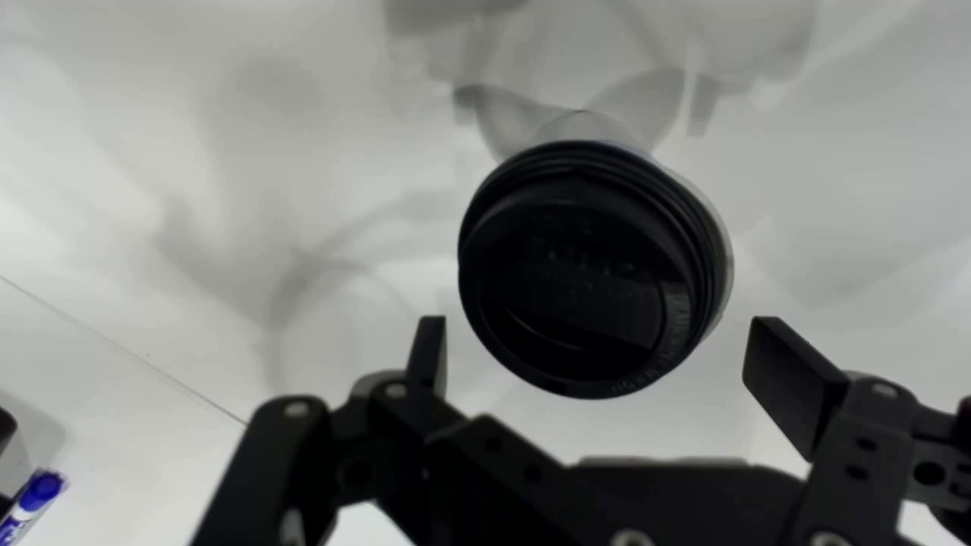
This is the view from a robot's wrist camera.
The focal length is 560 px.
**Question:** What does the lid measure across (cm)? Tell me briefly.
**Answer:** 7.5 cm or so.

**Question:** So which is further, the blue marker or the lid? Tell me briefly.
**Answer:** the blue marker

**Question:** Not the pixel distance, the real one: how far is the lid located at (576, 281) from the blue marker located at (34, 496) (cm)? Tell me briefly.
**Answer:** The distance is about 40.7 cm.

